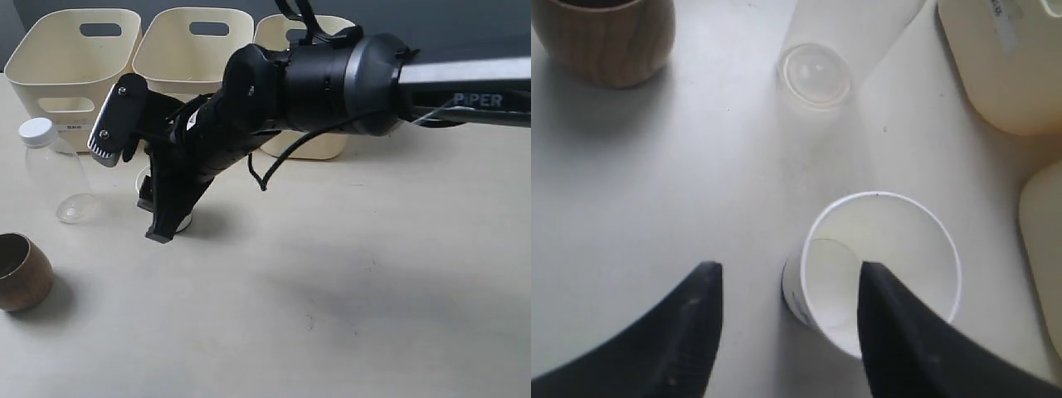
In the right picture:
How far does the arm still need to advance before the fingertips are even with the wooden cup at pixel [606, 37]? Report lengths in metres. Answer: 0.117
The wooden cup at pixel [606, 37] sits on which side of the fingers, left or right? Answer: left
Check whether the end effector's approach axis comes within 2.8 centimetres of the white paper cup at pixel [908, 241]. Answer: no
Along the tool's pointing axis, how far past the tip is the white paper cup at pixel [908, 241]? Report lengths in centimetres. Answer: 8.2
